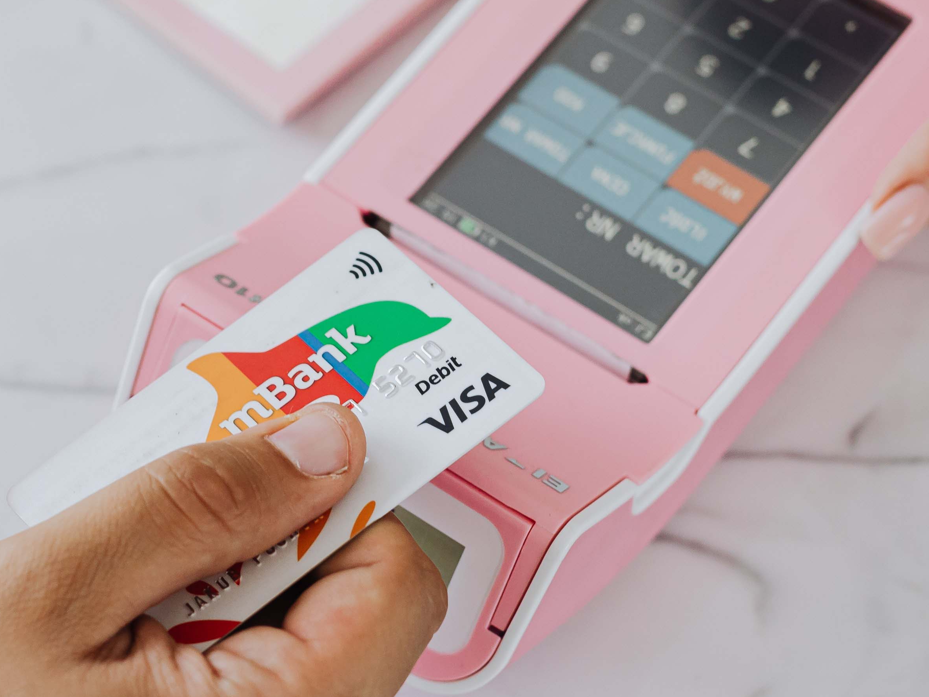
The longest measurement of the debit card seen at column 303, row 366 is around 9 centimetres.
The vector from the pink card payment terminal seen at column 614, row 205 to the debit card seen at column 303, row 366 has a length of 9 centimetres.
